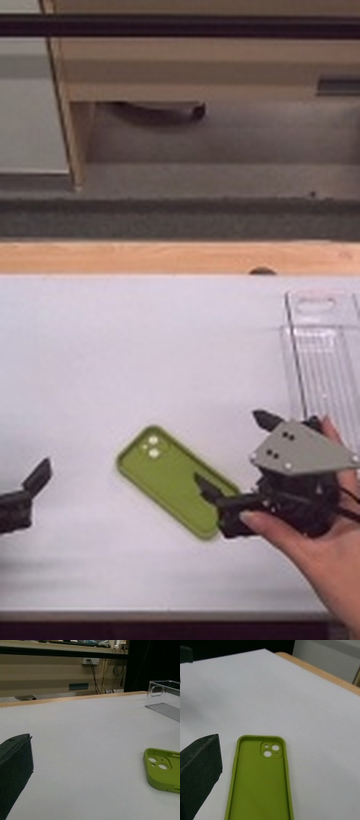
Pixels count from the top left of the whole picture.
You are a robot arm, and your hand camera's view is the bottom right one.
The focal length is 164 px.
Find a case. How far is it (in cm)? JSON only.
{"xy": [261, 786], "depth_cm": 21.4}
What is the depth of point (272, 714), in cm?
33.0
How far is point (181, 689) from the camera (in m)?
0.358
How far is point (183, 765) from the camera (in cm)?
6.0
